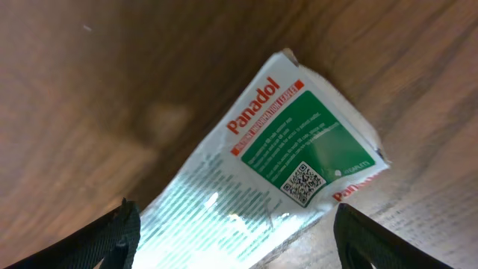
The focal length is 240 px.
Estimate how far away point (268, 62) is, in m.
0.100
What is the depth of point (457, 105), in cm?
9.7
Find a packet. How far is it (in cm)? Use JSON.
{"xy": [287, 156], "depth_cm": 10.5}
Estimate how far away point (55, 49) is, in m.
0.115
